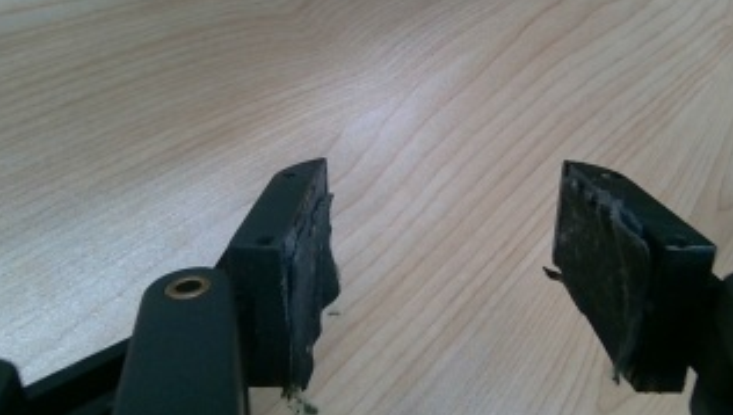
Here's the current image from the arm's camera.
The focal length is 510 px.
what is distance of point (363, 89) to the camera 18.4 cm
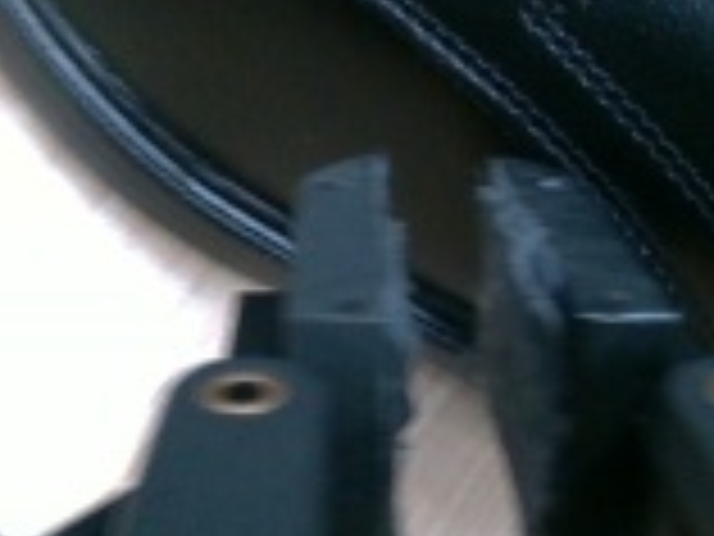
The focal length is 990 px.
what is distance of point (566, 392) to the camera 7.9 cm
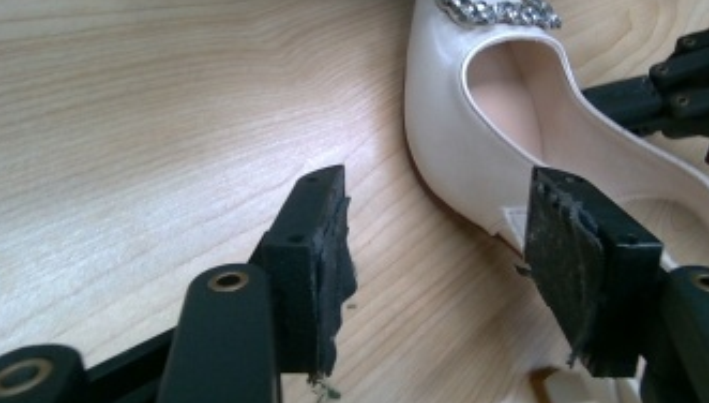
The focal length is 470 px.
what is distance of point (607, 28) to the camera 30.3 cm
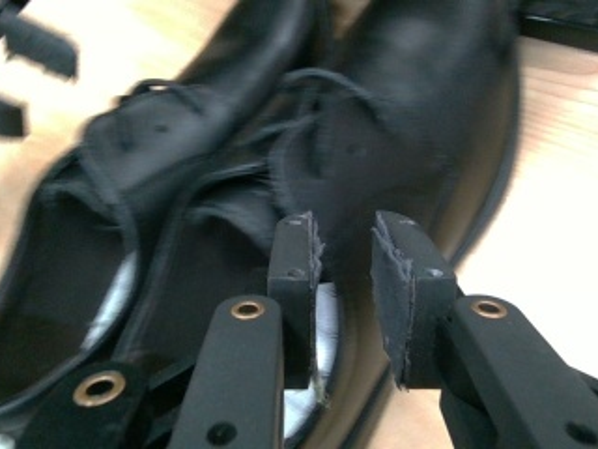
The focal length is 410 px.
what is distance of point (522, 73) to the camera 20.9 cm
